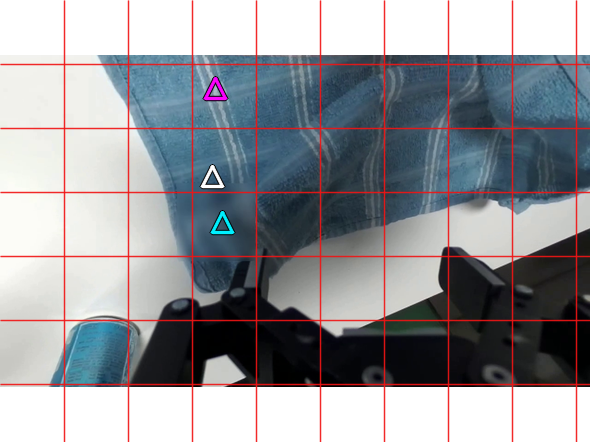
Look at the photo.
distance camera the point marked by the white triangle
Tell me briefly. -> Its depth is about 22.7 centimeters.
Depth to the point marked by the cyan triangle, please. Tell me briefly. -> I'd estimate 19.0 centimeters.
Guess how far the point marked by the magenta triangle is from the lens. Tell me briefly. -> Maybe 20.8 centimeters.
